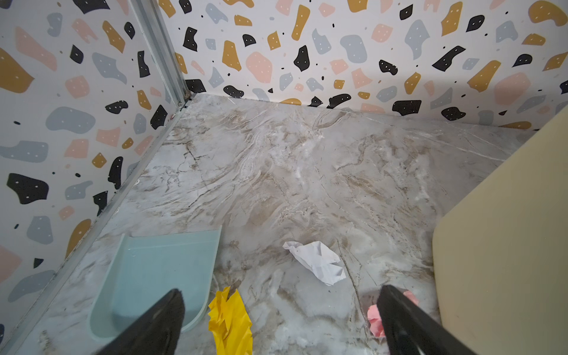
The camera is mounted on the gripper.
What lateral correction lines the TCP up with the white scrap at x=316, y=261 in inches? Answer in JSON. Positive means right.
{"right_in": 1.9}
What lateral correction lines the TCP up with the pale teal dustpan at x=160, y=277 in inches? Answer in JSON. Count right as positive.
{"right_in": -5.7}
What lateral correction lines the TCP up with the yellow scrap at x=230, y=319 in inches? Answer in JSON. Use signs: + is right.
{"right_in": -2.0}
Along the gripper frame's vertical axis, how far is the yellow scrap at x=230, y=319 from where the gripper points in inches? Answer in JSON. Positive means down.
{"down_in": 5.0}
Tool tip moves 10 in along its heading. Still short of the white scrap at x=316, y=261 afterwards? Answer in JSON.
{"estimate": false}
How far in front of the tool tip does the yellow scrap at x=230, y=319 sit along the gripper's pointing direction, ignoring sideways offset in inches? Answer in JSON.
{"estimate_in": 2.8}
